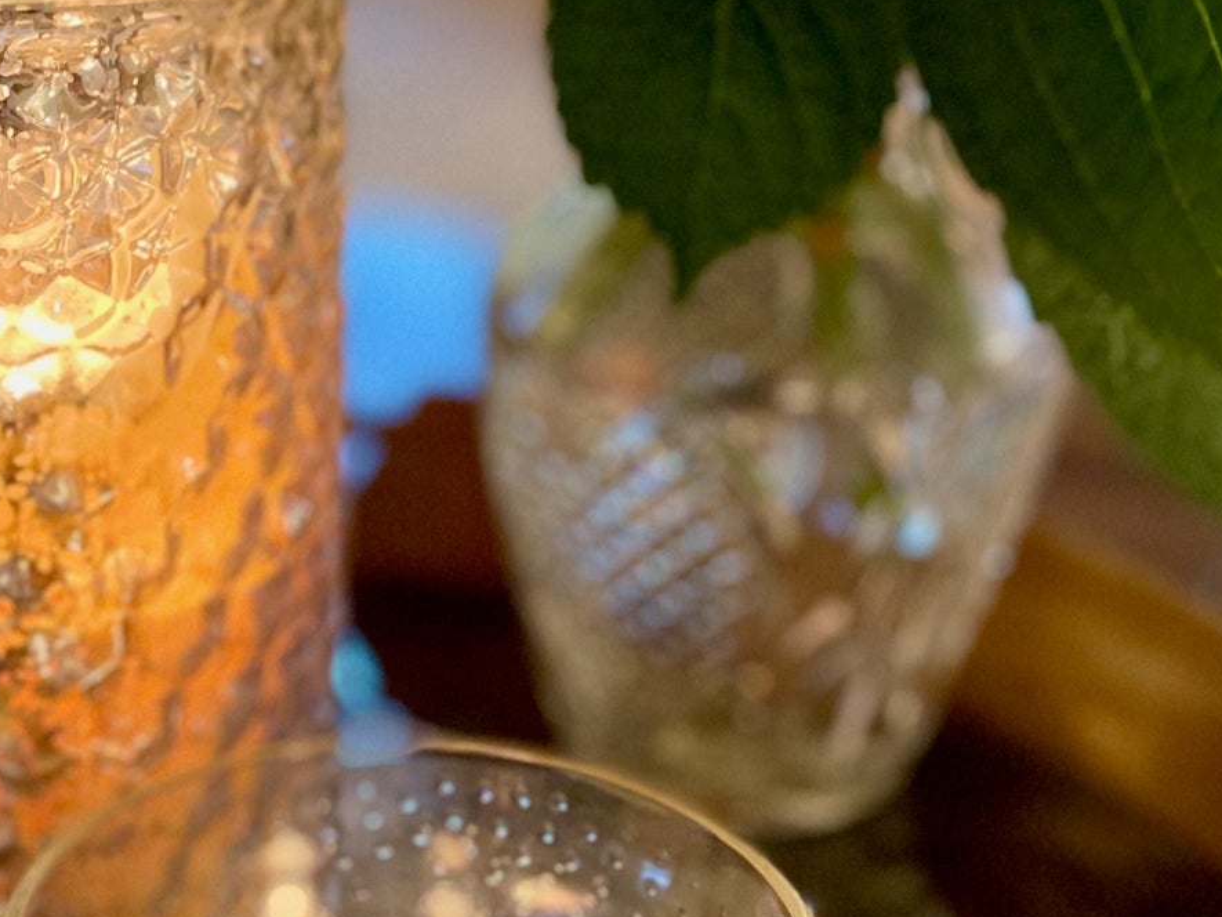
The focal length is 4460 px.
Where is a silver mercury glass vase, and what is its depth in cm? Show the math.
Location: (771, 479)
Edge pixels: (677, 787), (906, 84)
Apparent size = √((906 − 677)² + (787 − 84)²) = 739 px
Actual size ≈ 11.7 cm
Distance = focal length × actual size / apparent size = 4460 × 11.7 / 739 = 70.6 cm
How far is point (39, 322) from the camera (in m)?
0.59
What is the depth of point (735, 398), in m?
0.70
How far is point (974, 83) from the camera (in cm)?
59.7
